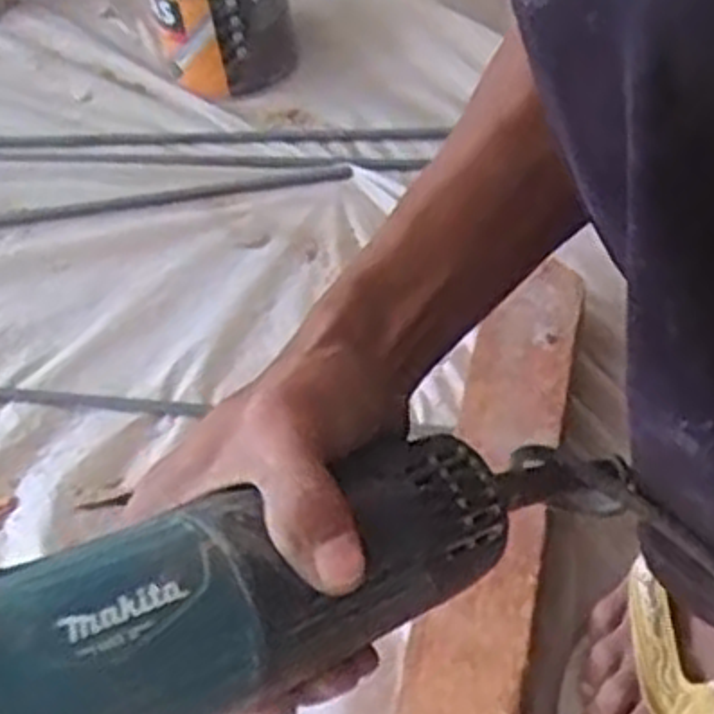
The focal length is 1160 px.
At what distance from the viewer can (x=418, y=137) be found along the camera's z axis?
2.604 feet

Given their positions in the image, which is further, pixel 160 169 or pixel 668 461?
pixel 160 169

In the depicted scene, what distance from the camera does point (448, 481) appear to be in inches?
14.45

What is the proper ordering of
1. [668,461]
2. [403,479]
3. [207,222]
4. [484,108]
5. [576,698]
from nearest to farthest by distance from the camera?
[668,461] → [403,479] → [484,108] → [576,698] → [207,222]

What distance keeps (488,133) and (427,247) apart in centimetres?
5.4

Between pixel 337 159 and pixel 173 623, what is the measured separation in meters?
0.53

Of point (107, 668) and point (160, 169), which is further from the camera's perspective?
point (160, 169)

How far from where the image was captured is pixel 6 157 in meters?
0.84

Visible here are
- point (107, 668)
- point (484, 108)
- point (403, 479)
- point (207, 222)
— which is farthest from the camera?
point (207, 222)

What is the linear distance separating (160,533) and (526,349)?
30.4 centimetres

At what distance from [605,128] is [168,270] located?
51.6 cm

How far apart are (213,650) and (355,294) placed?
137 millimetres

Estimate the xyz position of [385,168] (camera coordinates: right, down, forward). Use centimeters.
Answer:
(1.9, -12.6, 77.0)

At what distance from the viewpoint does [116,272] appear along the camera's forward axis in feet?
2.43

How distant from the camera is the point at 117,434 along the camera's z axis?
2.126ft

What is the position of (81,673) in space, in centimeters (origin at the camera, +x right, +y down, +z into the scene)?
(-6.8, 7.8, 28.9)

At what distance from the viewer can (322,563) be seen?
32.1 centimetres

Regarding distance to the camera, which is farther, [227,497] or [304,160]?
[304,160]

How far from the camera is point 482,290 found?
42.8cm

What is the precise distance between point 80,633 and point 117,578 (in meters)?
0.02

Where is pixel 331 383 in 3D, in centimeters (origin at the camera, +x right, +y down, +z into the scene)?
(-0.8, 0.8, 36.1)

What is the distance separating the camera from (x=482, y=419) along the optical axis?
0.57 meters

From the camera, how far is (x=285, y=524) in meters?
0.32
